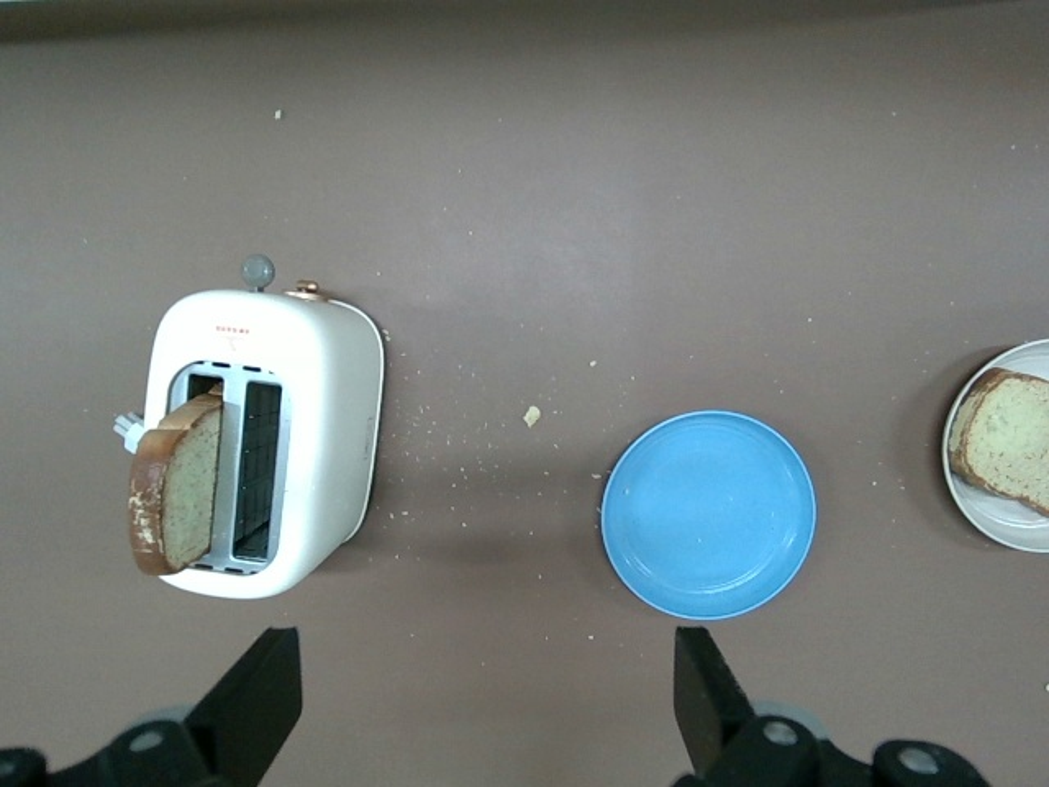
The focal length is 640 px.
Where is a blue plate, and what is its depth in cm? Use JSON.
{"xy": [708, 512], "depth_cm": 60.1}
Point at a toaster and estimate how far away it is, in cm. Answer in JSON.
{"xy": [292, 356], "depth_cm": 43.8}
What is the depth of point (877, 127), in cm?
57.0
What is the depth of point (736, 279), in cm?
58.6
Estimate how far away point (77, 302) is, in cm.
59.6
